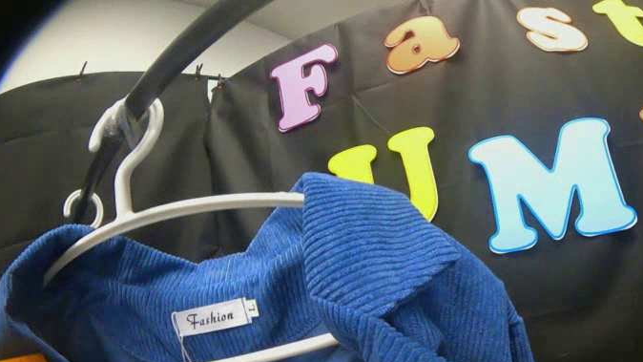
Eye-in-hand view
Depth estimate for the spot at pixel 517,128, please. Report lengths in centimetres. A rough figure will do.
69 cm
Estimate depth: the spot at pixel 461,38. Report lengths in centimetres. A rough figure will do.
86 cm
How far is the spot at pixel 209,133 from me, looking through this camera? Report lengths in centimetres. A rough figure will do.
136 cm
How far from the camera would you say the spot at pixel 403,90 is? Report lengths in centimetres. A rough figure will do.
94 cm
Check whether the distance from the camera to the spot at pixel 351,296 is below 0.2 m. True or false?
true
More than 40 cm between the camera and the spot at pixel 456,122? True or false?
true
